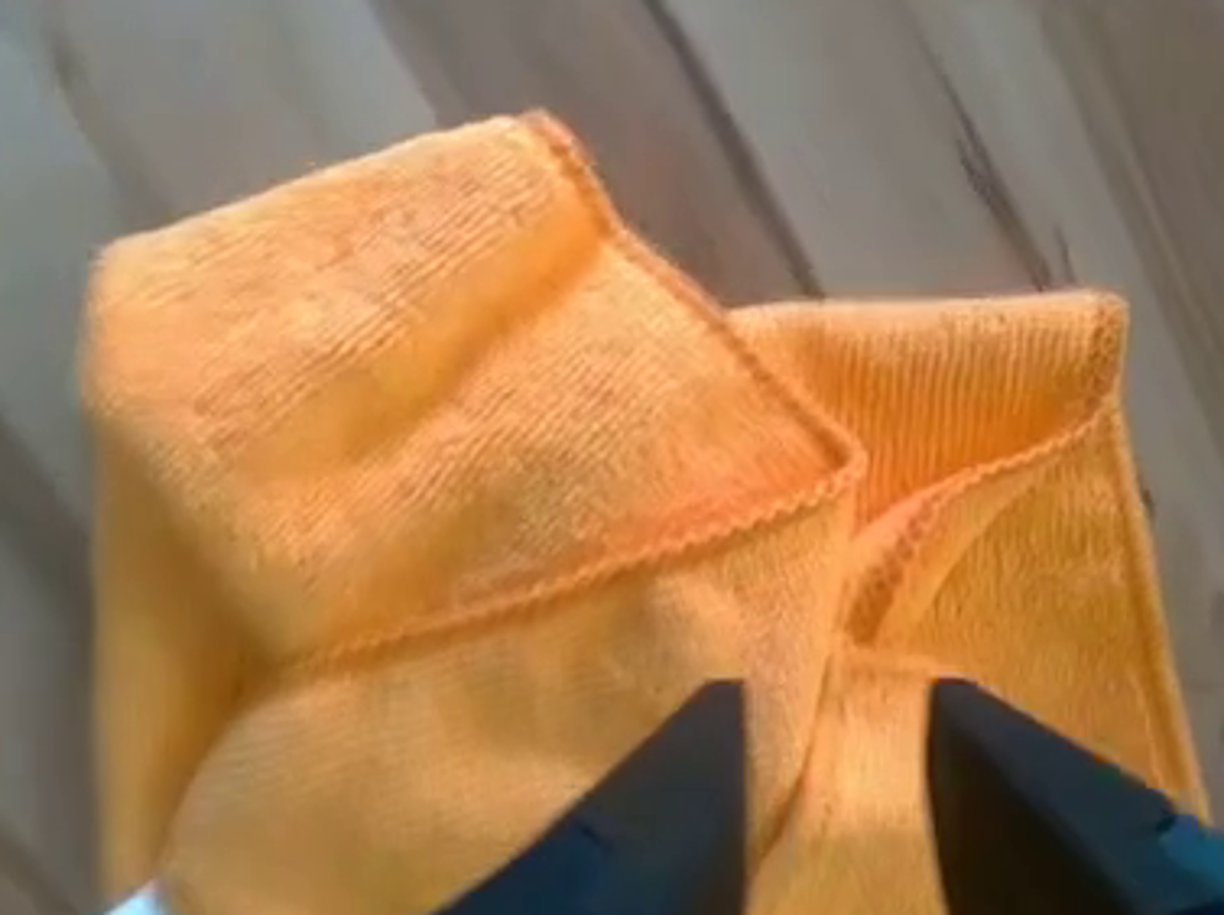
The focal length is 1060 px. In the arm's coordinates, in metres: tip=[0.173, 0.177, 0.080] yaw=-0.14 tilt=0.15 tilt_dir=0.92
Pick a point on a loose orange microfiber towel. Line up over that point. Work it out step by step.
Loose orange microfiber towel: pixel (605, 611)
Spot straight below the gripper: (790, 576)
Offset right in the picture: about -0.030 m
Offset up in the picture: about -0.004 m
Picture right, in the arm's axes = (cos(yaw), sin(yaw)) = (cos(-0.14), sin(-0.14)) = (0.990, -0.140)
Picture up, in the arm's axes = (-sin(yaw), cos(yaw)) = (0.140, 0.990)
Move = offset right * picture right + offset up * picture up = -0.030 * (0.990, -0.140) + (-0.004) * (0.140, 0.990) = (-0.030, 0.000) m
Goal = tip + move = (0.173, 0.177) + (-0.030, 0.000) = (0.143, 0.177) m
Distance to move = sqrt((-0.030)^2 + 0.000^2) = 0.030 m
Lined up before the move (within 0.02 m)? 0.030 >= 0.02, so no
